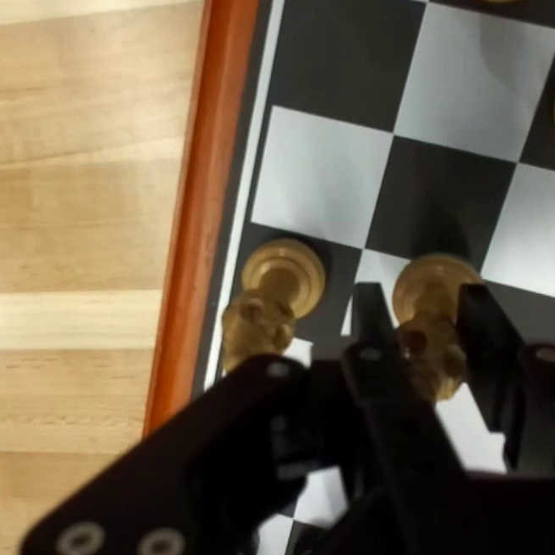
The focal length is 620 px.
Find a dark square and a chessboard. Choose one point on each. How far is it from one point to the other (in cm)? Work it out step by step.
Dark square: pixel (348, 34), depth ≈ 19.4 cm
Chessboard: pixel (404, 161), depth ≈ 20.4 cm
Difference in the image plane ≈ 4.3 cm
Depth difference = 20.4 - 19.4 = 1.0 cm
Straight-line distance = sqrt(difference in the image plane^2 + depth difference^2) = sqrt(4.3^2 + 1.0^2) = 4.4 cm
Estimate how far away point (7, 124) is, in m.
0.25
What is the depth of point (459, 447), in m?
0.24
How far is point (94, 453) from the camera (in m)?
0.29
